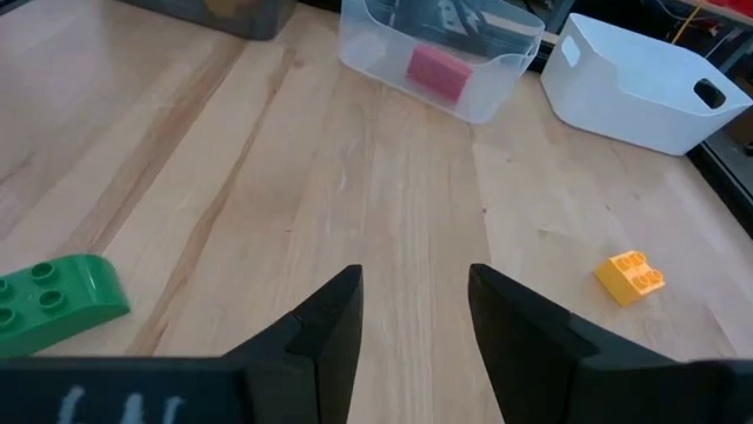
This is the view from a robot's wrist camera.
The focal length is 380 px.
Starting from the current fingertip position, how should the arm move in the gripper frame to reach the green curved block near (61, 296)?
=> 13.9 centimetres left, then 2.9 centimetres down, then 3.6 centimetres forward
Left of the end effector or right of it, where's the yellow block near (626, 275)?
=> Right
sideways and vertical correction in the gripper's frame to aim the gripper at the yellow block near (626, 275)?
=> 15.6 centimetres right, then 7.2 centimetres down
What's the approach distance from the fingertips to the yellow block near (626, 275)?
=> 12.9 centimetres
